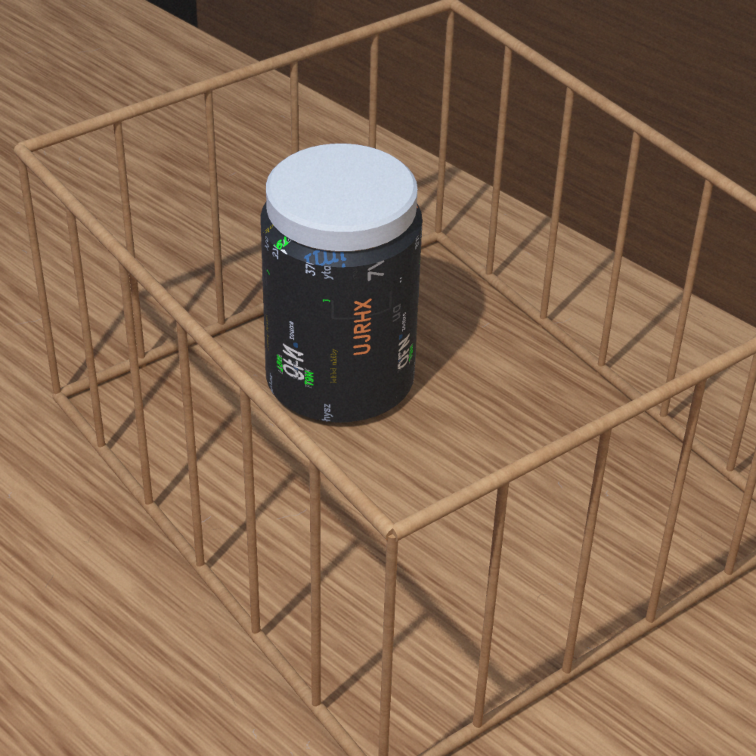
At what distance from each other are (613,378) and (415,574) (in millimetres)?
171

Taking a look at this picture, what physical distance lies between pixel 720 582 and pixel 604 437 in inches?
6.72

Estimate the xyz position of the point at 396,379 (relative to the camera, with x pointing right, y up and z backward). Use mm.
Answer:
(9, -1, -791)

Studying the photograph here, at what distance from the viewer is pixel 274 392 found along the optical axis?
2.641 feet

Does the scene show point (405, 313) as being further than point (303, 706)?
Yes

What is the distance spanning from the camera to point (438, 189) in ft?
2.935

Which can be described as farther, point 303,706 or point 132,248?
point 132,248

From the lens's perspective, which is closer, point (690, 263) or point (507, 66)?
point (690, 263)

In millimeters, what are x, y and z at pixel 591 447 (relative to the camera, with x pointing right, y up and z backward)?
(108, -35, -792)

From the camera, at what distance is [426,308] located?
87.3cm

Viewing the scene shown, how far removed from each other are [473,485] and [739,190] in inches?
8.81

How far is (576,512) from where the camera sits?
2.487 feet

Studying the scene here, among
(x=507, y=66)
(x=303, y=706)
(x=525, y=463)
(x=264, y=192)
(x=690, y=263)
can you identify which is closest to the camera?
(x=525, y=463)

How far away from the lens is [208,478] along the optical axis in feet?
2.525

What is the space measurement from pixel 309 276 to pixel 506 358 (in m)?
0.153

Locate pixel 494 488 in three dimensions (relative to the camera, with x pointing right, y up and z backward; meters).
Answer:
(0.041, -0.039, -0.554)

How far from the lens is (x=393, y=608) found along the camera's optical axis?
0.560 metres

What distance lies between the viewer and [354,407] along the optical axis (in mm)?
787

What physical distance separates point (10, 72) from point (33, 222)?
0.354 metres

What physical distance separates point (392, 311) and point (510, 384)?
100 mm

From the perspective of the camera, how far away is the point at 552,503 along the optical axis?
76.2cm

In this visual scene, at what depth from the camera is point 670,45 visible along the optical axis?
288.8cm

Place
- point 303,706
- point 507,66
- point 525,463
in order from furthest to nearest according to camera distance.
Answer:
point 507,66, point 303,706, point 525,463
